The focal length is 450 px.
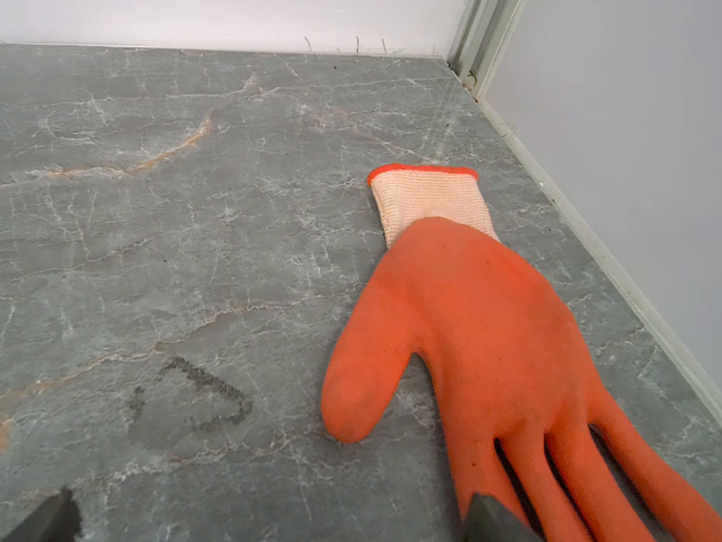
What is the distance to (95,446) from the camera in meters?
0.155

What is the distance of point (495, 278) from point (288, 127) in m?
0.170

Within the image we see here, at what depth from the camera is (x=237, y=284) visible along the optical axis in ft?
0.717

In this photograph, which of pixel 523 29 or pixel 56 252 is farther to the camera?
pixel 523 29

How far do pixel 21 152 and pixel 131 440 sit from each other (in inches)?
7.48

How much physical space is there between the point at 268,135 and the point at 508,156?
0.172 meters

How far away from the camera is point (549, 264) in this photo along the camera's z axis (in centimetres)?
28.3

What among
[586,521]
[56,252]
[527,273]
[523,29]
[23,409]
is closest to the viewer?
[23,409]

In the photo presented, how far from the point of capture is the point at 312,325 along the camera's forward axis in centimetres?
21.5

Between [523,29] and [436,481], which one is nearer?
[436,481]

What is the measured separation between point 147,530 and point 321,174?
207mm

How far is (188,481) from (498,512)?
0.369 ft

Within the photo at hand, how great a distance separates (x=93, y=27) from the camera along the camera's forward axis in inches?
13.71

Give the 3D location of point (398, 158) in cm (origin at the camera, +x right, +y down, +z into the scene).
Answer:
(2.3, -7.2, 31.9)

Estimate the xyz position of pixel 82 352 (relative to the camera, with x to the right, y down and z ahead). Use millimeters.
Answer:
(-119, 33, 174)

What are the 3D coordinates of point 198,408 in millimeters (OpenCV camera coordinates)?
(-66, 52, 175)

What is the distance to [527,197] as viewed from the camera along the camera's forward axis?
0.321m

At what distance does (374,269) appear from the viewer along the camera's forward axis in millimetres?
248

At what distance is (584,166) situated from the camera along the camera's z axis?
15.43 inches

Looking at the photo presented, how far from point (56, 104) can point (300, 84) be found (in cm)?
18.2

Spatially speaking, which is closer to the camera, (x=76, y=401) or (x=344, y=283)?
(x=76, y=401)

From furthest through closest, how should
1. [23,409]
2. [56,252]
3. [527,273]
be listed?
1. [527,273]
2. [56,252]
3. [23,409]

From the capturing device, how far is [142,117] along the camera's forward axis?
28.5 centimetres
